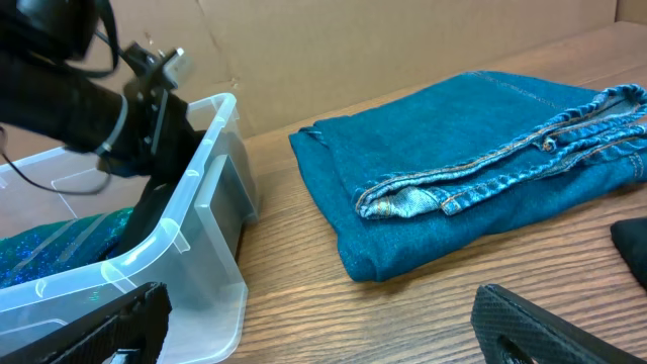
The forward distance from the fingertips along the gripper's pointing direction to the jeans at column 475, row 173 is 18.8 centimeters.
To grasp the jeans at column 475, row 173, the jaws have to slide right.
